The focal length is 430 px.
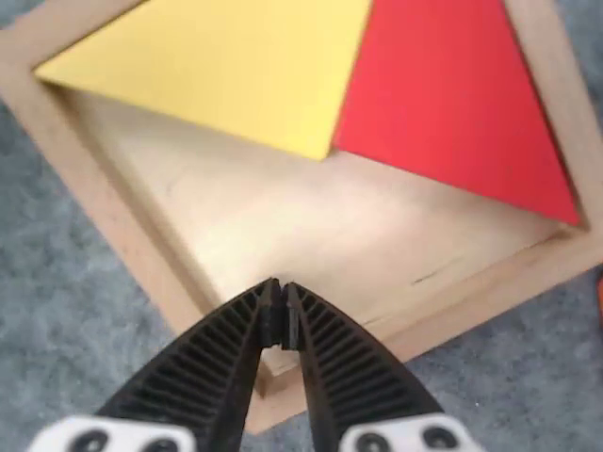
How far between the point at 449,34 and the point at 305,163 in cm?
4.8

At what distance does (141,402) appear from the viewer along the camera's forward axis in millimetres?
80

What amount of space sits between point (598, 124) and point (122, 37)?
0.123 meters

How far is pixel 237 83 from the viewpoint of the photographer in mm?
105

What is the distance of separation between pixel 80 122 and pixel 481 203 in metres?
0.110

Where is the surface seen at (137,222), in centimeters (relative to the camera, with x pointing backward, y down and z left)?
(-11.4, 0.0, 4.2)

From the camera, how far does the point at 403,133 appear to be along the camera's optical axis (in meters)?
0.109

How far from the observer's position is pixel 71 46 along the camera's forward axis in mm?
103

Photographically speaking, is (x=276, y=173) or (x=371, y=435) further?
(x=276, y=173)

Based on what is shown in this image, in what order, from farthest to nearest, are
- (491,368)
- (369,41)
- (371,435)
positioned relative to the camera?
(491,368), (369,41), (371,435)

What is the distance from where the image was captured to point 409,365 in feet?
0.430

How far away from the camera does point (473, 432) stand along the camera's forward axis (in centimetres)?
13.8

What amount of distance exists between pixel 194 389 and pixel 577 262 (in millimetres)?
106

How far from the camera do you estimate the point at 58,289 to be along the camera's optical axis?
121mm

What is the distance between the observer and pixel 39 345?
0.408 feet

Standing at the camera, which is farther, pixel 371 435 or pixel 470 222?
pixel 470 222

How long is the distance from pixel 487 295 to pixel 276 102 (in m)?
0.079

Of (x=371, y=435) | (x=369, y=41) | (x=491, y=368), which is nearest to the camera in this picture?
(x=371, y=435)

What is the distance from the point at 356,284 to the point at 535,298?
5.2 centimetres

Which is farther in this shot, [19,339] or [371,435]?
[19,339]

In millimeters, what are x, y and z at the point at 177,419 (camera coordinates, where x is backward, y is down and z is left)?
(-78, 36, 22)

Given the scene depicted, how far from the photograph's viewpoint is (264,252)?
124 mm

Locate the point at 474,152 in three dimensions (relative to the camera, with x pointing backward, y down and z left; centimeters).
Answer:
(-11.1, -1.8, -4.6)
